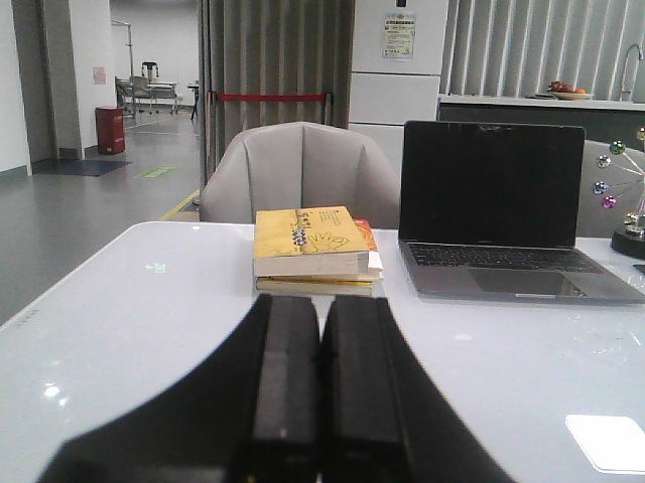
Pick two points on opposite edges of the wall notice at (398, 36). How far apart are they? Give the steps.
Real size ≈ 18.9 cm
Endpoints: (383, 35), (414, 37)
Apparent size = √((414 - 383)² + (37 - 35)²) = 31 px
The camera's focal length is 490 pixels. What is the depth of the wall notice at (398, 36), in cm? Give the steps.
Depth = focal length × real size / apparent size = 490 × 18.9 / 31 = 298.7 cm
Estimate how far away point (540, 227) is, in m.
0.838
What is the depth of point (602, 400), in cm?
45.3
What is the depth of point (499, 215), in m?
0.836
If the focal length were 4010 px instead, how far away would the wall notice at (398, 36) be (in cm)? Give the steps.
Depth = focal length × real size / apparent size = 4010 × 18.9 / 31 = 2444.8 cm
